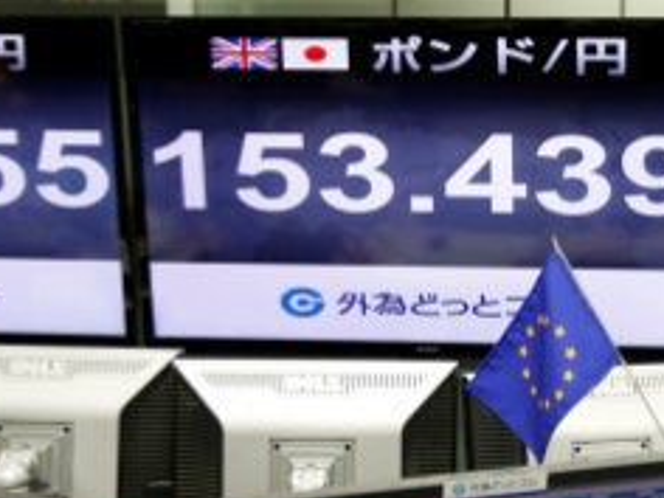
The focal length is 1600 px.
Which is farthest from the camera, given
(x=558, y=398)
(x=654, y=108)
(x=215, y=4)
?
(x=215, y=4)

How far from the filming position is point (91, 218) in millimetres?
3789

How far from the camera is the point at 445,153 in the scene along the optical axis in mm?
3611

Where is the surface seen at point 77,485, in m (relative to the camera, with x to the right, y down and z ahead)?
(-0.39, 0.37, 2.56)

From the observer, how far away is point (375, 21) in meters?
3.55

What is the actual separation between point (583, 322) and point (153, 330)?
1737 mm

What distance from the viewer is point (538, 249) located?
3.61 m

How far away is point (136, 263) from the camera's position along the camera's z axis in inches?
149

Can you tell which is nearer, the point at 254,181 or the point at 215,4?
the point at 254,181

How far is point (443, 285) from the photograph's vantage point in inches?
144

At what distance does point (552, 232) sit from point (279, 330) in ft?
2.24

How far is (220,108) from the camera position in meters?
3.65

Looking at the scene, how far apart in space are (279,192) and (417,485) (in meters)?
1.73

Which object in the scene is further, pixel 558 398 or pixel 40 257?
pixel 40 257

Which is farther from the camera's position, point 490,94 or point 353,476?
point 490,94

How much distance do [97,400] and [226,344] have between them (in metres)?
1.24

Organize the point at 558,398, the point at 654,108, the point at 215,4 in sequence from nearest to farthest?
1. the point at 558,398
2. the point at 654,108
3. the point at 215,4

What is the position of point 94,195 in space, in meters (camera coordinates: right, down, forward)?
(-0.55, -0.12, 3.78)

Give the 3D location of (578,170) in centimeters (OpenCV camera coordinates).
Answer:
(55, -18, 354)

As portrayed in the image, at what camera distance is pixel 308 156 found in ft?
12.0

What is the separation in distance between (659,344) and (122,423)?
1.48 m

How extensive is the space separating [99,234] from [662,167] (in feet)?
4.29

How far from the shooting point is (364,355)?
3.74 meters
